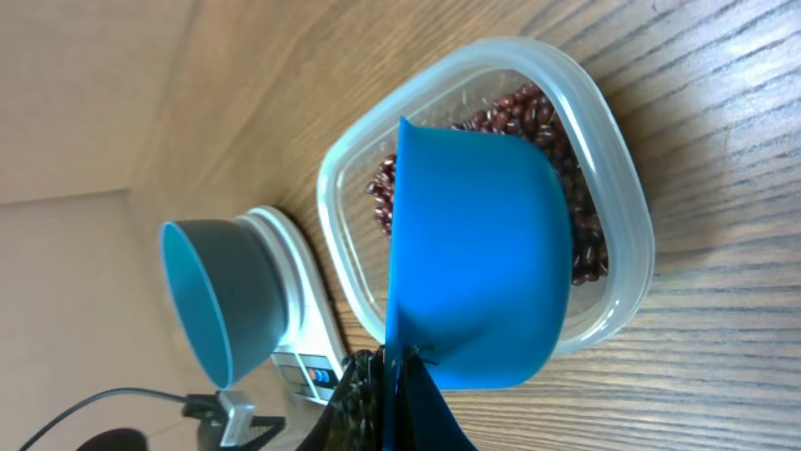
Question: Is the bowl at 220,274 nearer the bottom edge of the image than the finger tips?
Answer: Nope

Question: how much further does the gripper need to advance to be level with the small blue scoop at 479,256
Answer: 19 millimeters

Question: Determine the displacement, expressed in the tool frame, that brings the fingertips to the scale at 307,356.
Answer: Left by 95 millimeters, then down by 228 millimeters, then forward by 252 millimeters

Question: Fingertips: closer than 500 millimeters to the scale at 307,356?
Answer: Yep

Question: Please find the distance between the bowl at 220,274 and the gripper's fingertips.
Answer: 274 millimeters

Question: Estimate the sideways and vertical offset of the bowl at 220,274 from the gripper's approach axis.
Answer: Left by 144 millimeters, then down by 103 millimeters

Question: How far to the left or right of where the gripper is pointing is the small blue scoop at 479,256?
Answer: Right by 21 millimeters

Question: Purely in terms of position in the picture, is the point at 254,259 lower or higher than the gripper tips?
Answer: Higher

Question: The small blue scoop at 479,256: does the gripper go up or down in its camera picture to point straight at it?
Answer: Up

